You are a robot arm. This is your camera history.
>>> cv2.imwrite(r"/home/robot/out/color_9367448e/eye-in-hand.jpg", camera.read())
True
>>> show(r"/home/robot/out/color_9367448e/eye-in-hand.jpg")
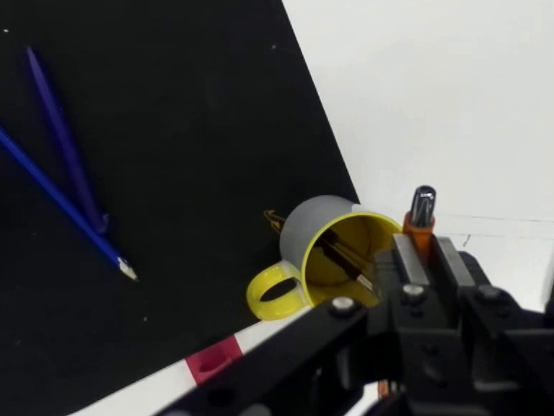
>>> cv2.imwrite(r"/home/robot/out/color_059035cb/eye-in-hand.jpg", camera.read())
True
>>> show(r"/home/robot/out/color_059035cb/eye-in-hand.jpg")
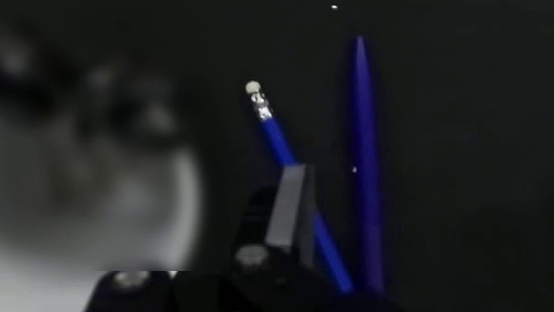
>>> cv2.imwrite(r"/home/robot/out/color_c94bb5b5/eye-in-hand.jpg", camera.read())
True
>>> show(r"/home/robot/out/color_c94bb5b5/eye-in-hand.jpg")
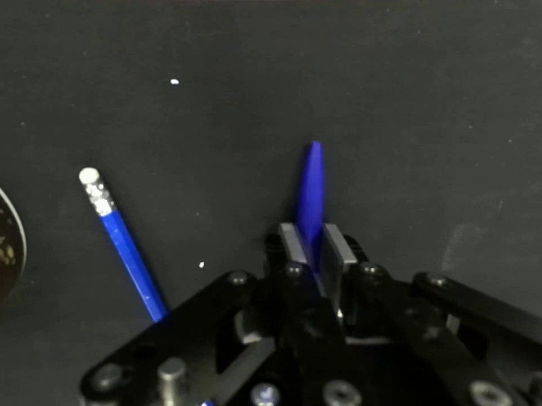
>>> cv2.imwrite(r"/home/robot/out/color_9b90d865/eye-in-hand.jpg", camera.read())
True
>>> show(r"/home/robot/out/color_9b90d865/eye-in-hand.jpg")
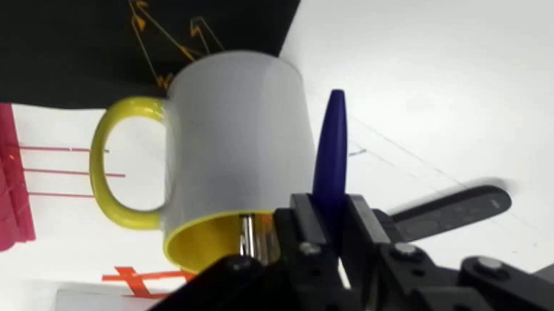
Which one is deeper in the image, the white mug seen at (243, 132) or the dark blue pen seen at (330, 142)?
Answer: white mug
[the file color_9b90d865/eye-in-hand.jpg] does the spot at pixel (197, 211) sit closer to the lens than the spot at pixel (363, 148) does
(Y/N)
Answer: Y
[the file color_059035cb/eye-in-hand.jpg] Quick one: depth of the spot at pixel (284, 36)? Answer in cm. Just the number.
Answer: 30.2
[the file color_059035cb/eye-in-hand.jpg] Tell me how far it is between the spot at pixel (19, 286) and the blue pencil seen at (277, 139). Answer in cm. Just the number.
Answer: 12.1
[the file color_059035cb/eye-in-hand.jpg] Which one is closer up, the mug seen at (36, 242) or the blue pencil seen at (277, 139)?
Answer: mug
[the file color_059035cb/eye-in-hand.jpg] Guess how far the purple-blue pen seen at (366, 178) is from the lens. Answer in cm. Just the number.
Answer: 30.6
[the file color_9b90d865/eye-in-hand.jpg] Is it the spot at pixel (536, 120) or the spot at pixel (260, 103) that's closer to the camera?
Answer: spot at pixel (260, 103)
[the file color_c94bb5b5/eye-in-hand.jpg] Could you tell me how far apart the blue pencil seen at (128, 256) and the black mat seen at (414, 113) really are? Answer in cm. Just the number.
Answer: 12.6
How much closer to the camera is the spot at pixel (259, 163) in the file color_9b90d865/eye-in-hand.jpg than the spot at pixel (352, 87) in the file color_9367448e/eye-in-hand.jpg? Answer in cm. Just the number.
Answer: 18.7
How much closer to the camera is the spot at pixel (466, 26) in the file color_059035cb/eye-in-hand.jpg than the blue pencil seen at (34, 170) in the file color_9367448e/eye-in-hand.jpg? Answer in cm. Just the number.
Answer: 7.1
